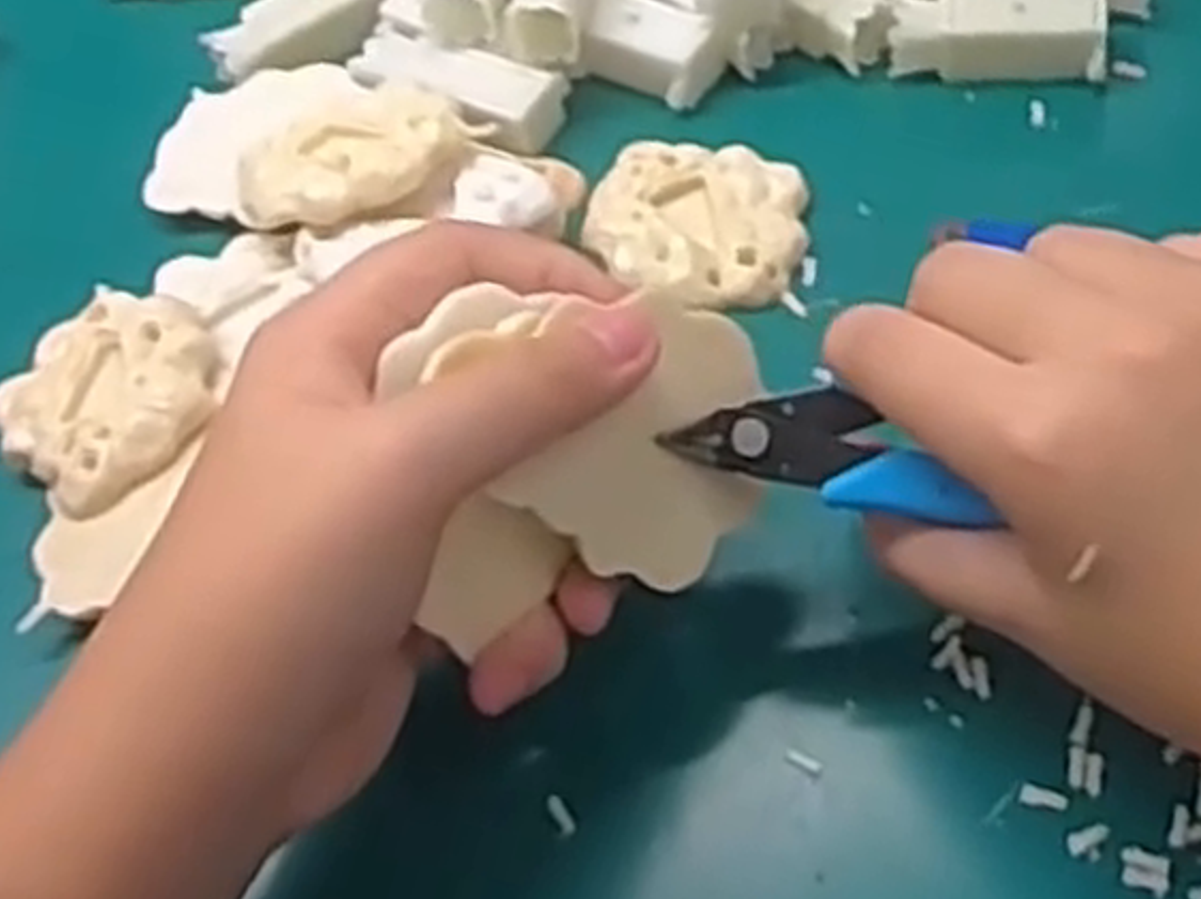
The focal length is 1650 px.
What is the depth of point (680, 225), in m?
0.445
